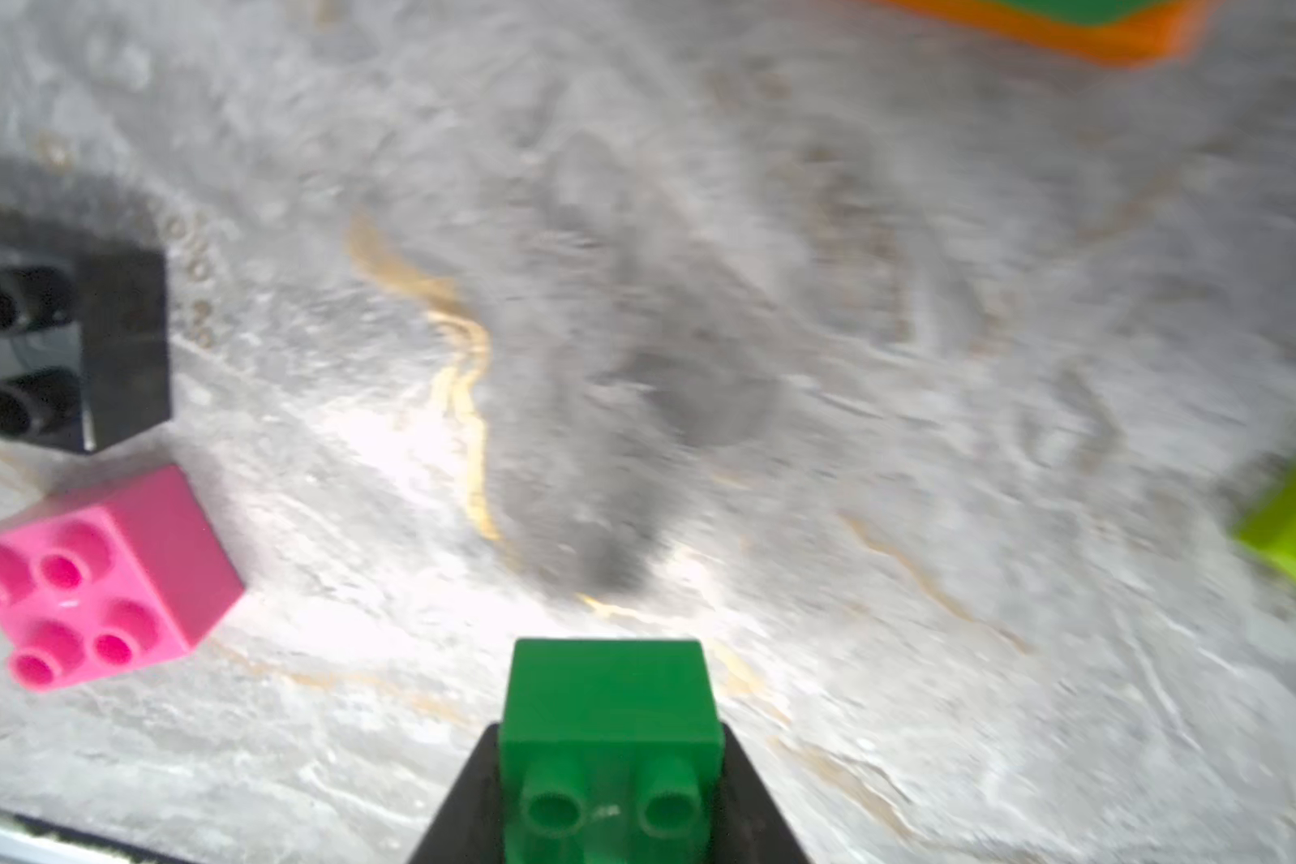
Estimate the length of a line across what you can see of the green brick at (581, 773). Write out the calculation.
Real span ≈ 3.1 cm
Endpoints: (501, 773), (718, 773)
Apparent span = 718 − 501 = 217 px
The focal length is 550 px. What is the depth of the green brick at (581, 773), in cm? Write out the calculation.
Distance = focal length × real span / apparent span = 550 × 3.1 / 217 = 7.9 cm
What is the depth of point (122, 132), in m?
0.095
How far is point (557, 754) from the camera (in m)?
0.076
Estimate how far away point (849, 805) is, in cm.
15.4
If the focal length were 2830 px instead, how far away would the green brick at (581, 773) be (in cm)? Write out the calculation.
Distance = focal length × real span / apparent span = 2830 × 3.1 / 217 = 40.4 cm
